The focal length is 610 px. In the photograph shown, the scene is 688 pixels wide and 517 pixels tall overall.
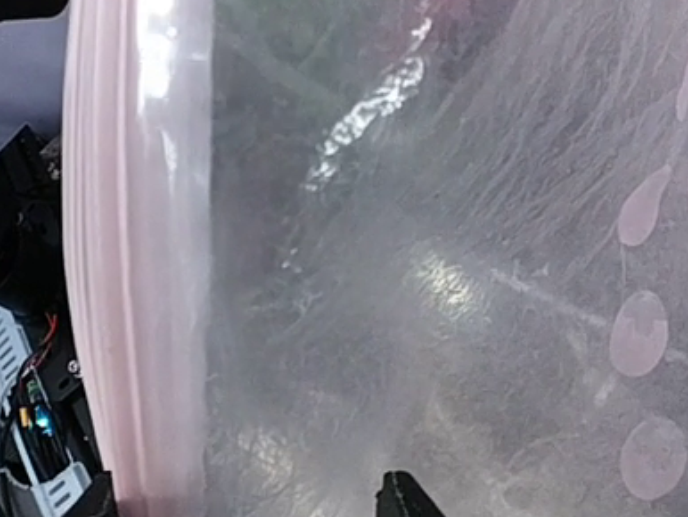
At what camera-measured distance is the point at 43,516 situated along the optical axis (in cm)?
36.8

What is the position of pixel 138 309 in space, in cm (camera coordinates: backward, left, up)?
(-7.2, 2.5, -0.7)

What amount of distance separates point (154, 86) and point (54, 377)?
40.6 cm

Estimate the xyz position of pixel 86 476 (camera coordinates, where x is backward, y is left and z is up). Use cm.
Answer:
(-37.0, 16.8, -15.2)

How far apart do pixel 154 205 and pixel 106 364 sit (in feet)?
0.078

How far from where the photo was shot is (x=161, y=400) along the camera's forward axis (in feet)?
0.256

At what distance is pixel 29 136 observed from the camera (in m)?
0.559

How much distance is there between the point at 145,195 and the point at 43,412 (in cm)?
40.9

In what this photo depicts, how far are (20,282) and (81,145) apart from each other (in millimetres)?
386

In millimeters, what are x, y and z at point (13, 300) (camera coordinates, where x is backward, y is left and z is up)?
(-400, 239, -35)

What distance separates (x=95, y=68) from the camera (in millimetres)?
62

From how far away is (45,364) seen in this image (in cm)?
41.3

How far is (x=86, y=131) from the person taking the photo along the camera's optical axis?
0.064 meters

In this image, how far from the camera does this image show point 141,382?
76mm

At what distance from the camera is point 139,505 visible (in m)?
0.082

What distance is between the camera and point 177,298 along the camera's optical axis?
0.243 ft

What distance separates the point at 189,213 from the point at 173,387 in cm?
2.5
